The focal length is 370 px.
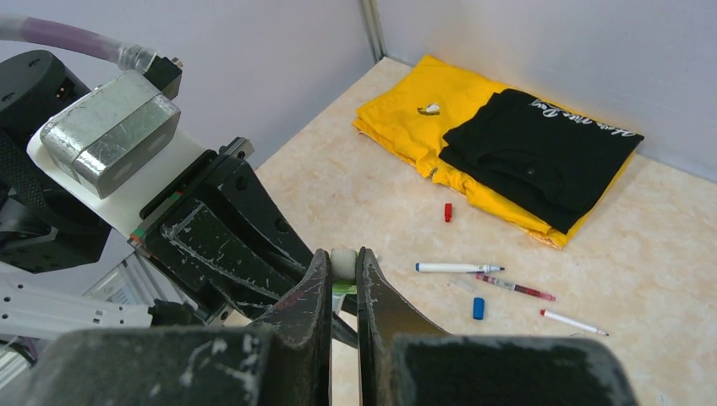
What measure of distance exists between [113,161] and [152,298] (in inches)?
27.36

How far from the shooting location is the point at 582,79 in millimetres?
636

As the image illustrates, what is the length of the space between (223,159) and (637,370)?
22.29 inches

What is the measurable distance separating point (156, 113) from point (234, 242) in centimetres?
7.2

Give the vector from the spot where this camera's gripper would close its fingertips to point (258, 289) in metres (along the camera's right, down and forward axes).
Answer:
(-0.048, 0.023, 0.042)

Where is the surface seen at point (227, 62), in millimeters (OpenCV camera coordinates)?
(-262, -287, 729)

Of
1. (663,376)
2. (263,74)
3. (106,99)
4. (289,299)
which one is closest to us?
(289,299)

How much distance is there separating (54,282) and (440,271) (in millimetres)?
741

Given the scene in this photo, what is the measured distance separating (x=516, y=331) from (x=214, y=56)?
71.7 cm

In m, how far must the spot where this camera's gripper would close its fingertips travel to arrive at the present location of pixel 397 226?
0.529

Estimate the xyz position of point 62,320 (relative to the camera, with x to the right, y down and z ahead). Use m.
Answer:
(-0.350, 0.136, 0.427)

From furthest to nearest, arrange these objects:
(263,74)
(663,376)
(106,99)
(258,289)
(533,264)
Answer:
(263,74) → (533,264) → (663,376) → (258,289) → (106,99)

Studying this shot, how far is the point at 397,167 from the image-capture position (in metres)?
0.744

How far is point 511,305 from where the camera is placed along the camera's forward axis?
0.549m

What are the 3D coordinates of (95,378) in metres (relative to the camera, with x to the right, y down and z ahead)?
(-0.023, 0.015, 0.031)

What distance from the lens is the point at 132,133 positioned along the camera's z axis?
5.27 inches

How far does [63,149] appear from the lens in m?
0.125

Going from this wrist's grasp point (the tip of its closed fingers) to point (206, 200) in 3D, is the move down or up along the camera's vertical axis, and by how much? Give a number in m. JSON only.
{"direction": "up", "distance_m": 0.023}

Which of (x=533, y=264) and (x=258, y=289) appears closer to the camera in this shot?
(x=258, y=289)

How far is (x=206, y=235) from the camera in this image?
175mm

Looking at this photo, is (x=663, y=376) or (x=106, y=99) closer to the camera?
(x=106, y=99)

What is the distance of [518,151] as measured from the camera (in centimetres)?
64.6

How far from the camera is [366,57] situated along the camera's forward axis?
97.8 cm

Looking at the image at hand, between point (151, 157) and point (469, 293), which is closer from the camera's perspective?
point (151, 157)

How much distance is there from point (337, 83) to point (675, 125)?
699 millimetres

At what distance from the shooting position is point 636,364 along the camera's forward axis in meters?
0.472

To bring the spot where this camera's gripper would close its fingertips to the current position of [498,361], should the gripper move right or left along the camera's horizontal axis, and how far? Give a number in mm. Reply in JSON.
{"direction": "right", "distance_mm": 16}
